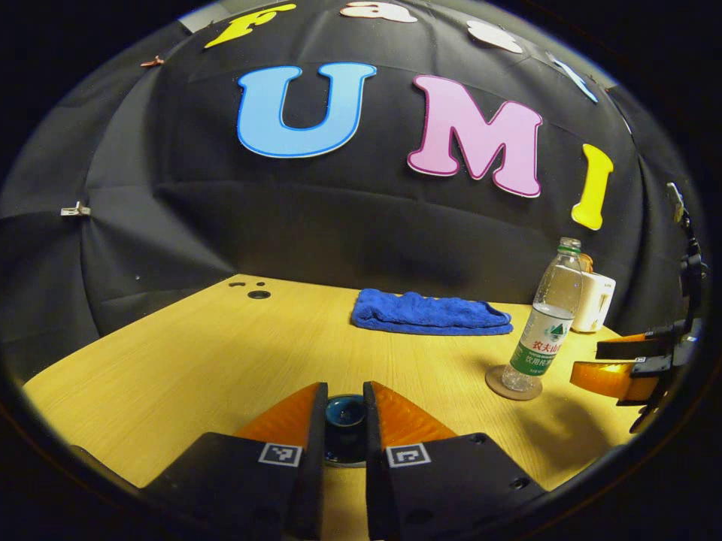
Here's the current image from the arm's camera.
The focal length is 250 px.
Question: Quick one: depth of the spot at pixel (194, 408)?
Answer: 17 cm

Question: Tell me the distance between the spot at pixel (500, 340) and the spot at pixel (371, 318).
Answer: 27 cm

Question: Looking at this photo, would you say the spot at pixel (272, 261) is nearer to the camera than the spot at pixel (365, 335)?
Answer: No

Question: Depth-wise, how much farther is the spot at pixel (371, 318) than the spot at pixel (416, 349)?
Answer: 8 cm

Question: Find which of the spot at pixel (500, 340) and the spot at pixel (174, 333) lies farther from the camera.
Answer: The spot at pixel (500, 340)

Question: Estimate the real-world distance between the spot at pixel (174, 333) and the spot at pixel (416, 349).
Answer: 41 cm

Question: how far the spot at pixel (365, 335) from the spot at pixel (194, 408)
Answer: 31 cm

